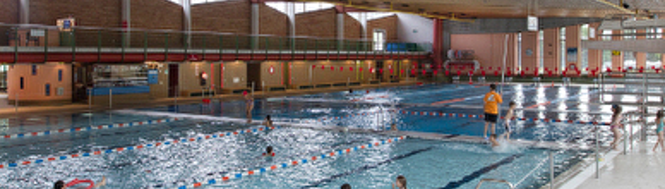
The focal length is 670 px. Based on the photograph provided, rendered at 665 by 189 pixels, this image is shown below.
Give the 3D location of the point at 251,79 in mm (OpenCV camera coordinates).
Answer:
(-4992, -891, 40683)

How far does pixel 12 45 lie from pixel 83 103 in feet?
18.4

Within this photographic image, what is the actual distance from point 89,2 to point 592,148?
2430 centimetres

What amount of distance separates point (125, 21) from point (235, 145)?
62.3 feet

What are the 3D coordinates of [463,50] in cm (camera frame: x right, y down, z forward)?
(1111, -370, 5724)

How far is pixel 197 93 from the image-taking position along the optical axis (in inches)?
1381

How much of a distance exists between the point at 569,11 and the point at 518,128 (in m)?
25.6

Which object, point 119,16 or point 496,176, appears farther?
point 119,16

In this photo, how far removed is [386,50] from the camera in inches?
1950

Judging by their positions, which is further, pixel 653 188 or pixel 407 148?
pixel 407 148

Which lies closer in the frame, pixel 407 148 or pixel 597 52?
pixel 407 148

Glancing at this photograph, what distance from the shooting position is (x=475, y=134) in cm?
1797

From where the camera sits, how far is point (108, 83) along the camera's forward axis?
29.9 m

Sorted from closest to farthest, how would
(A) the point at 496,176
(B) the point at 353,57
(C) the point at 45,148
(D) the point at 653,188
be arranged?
(D) the point at 653,188, (A) the point at 496,176, (C) the point at 45,148, (B) the point at 353,57

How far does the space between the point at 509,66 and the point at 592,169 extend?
1803 inches

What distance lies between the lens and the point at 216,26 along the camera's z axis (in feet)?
125

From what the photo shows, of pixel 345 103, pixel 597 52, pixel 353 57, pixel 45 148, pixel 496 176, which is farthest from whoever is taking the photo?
pixel 597 52

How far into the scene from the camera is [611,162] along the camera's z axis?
1230 cm

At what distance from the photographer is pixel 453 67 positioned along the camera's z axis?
56854 mm

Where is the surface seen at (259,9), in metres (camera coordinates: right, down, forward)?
(-4.49, -5.21, 41.00)

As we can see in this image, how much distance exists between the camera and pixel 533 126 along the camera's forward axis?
66.4 feet

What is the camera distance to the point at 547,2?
35.1m

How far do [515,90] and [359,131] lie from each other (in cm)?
2703
